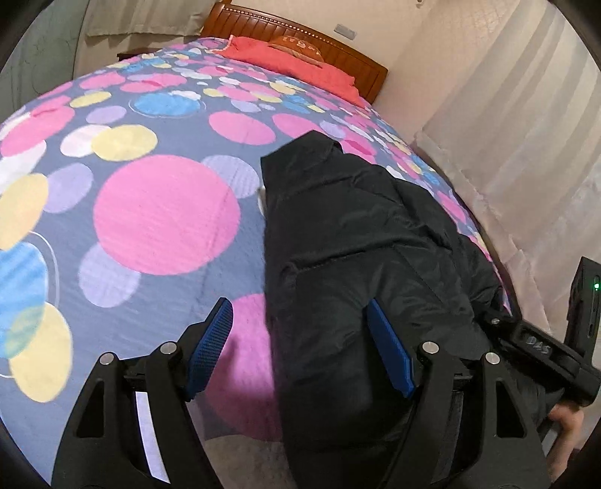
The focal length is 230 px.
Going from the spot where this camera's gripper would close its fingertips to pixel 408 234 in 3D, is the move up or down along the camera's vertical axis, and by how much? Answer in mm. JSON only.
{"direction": "up", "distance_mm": 41}

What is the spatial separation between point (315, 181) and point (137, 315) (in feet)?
0.583

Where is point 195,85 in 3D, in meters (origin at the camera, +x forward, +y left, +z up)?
(0.449, 0.274, 0.405)

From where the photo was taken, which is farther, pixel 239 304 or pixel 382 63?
pixel 382 63

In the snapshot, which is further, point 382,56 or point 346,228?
point 382,56

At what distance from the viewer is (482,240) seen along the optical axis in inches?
25.07

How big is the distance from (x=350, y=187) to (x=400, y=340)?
13.5 centimetres

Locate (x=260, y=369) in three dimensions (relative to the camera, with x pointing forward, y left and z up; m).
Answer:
(0.150, 0.030, -0.093)

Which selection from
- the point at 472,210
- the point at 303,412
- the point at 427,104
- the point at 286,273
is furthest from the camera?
the point at 427,104

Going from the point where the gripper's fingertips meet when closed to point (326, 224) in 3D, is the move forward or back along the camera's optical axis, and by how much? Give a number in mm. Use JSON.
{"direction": "forward", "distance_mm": 27}

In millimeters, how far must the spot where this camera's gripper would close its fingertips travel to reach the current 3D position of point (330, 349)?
36

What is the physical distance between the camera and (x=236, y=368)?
0.467ft

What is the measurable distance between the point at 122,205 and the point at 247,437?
22.3 centimetres

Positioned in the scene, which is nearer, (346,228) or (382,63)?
(346,228)

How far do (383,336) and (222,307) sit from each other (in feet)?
0.238

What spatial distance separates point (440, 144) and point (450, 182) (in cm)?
20.5

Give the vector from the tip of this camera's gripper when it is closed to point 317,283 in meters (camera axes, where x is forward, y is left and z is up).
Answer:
(0.000, -0.009, 0.011)

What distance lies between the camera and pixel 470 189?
0.686 meters

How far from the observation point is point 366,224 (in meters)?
0.156

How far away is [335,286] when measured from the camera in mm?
127

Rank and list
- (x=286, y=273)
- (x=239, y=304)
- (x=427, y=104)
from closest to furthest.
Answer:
1. (x=286, y=273)
2. (x=239, y=304)
3. (x=427, y=104)

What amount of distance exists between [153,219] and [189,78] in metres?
0.566

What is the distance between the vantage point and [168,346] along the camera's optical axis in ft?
0.215

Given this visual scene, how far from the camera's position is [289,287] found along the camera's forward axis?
5.46 inches

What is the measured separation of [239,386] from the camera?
13.4cm

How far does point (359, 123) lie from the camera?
827 mm

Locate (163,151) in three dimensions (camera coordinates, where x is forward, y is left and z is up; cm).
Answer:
(24.6, 18.0, 11.9)
